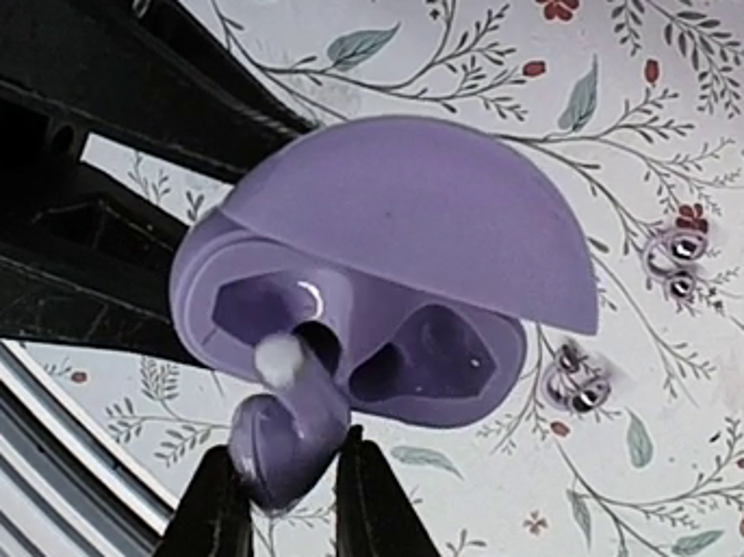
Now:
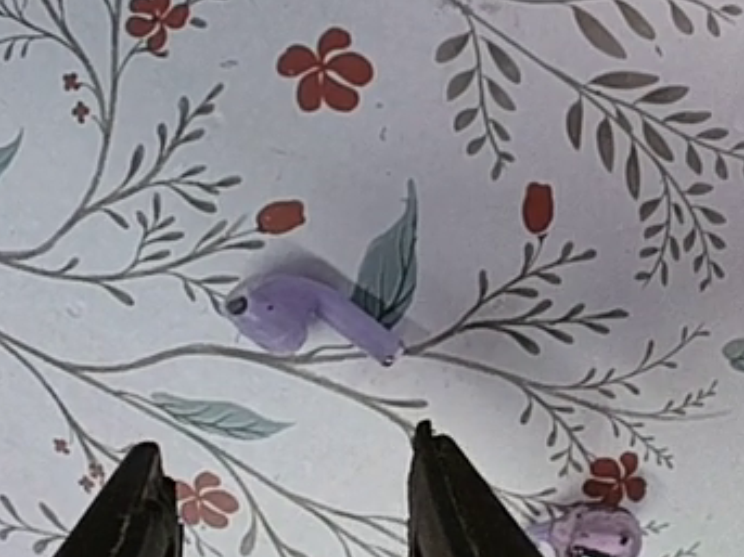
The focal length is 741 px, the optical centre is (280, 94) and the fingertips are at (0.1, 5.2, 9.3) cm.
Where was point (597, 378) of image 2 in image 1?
[681, 159]
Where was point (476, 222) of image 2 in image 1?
[623, 75]
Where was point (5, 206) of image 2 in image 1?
[385, 61]
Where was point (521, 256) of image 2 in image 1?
[644, 93]
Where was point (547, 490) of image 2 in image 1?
[658, 221]
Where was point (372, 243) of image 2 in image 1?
[576, 83]
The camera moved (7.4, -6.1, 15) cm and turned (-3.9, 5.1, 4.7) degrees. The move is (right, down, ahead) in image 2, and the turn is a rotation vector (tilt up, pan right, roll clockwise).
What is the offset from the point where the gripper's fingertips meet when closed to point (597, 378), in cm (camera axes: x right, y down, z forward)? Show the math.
Match in image 1: (681, 159)
Lens distortion: too large to triangulate
Estimated depth ≈ 13.0 cm
Right of the camera ≈ 6.3 cm
Down from the camera ≈ 5.6 cm
Offset = (right, down, depth) - fingertips = (6.3, 5.6, 13.0) - (0.1, 5.2, 9.3) = (6.2, 0.4, 3.7) cm
Between the fingers? no
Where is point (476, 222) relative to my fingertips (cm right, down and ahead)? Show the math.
Match in image 1: (623, 75)
Lens distortion: large, but it has little effect on this depth
With the camera's turn undone = (623, 75) rotated by (3.9, -5.1, -4.7) degrees = (543, 1)
Parallax in y = 1 - 222 = -221 px
Pixels from centre = 1 - 94 = -93 px
Depth = (focal length * move down - pixels from centre * move ahead) / parallax = (741 * (-6.1) - (-93) * 15) / (-221) = (-4520.1 - (-1395)) / (-221) = -3125.1 / (-221) = 14.1 cm
Right of the camera = (x - centre x) * depth / focal length = (476 - 280) * 14.1 / 741 = 3.7 cm
Down from the camera = (y - centre y) * depth / focal length = (222 - 94) * 14.1 / 741 = 2.4 cm
Offset = (right, down, depth) - fingertips = (3.7, 2.4, 14.1) - (0.1, 5.2, 9.3) = (3.6, -2.8, 4.8) cm
Between the fingers? no
